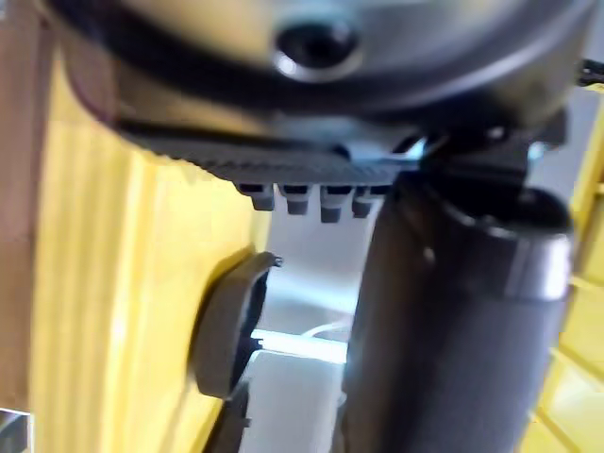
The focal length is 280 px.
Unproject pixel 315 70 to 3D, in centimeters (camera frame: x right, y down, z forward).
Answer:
(0.0, -2.8, 4.7)

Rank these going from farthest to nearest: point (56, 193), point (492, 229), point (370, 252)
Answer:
point (56, 193), point (370, 252), point (492, 229)

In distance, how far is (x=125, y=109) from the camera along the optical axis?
5.2 cm

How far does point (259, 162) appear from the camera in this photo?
0.066 meters

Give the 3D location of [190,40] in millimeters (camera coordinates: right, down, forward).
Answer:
(-20, -32, 44)

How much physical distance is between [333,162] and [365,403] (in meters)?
0.055

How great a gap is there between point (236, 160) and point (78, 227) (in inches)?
4.13

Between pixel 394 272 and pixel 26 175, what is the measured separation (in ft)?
0.505

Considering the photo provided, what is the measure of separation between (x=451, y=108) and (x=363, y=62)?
1.8 centimetres

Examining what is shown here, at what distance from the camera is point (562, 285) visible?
43mm

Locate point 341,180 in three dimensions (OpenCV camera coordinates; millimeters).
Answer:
(7, -17, 78)

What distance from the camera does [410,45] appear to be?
44 mm

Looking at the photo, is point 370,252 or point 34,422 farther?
point 34,422

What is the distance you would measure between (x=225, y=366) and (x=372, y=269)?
0.811ft

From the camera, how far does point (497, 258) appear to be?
0.042 metres

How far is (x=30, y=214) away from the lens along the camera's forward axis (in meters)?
0.122

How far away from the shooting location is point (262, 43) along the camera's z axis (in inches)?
1.75

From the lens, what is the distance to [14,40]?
0.342 ft

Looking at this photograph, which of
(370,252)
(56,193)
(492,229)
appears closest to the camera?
(492,229)

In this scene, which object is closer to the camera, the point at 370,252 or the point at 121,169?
the point at 370,252

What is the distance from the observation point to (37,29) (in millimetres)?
103

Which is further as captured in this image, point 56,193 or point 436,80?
point 56,193
